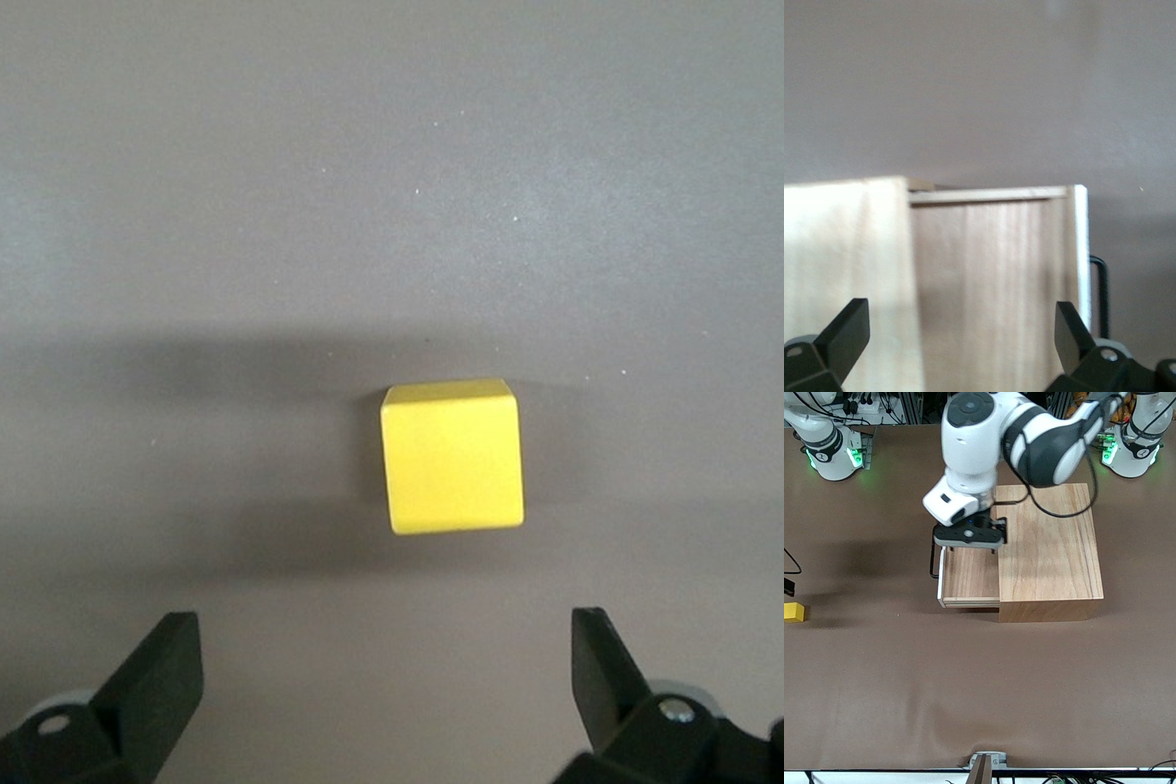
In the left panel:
Looking at this photo, is the block at pixel (453, 454) farther from the camera than point (464, 582)? (yes/no)
No

Could you tell me how far apart point (464, 582) and point (117, 53) really are?
Looks like 10.5 inches.

How far away from the viewer does point (265, 302) sit?
Depth: 10.7 inches.

Please estimate how far the block at pixel (453, 454) lies from point (162, 141).
6.9 inches

does point (538, 241) exceed 6 inches in distance from the camera
(yes/no)
Yes

